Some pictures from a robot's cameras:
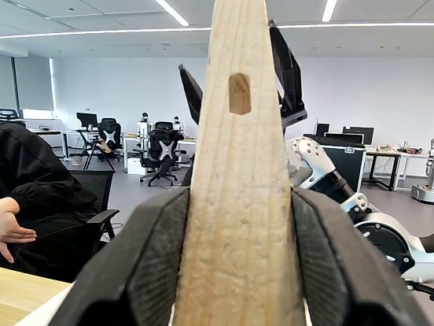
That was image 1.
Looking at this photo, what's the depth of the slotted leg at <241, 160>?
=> approx. 99mm
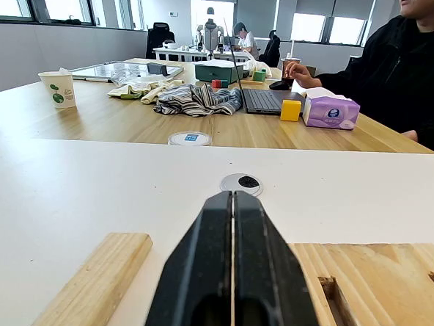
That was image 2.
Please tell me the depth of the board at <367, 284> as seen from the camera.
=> approx. 150mm
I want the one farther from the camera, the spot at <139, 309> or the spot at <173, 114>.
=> the spot at <173, 114>
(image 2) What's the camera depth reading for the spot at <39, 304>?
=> approx. 158mm
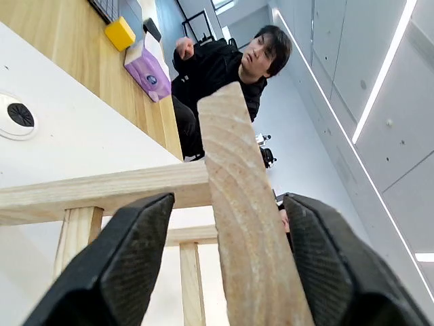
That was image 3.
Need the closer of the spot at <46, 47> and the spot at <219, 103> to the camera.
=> the spot at <219, 103>
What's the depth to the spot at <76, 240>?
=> approx. 116mm
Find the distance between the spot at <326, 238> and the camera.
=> approx. 61mm
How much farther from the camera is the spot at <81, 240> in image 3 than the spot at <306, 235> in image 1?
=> 42mm
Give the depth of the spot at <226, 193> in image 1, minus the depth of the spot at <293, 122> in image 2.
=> -497mm
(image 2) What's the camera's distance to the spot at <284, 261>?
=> approx. 59mm
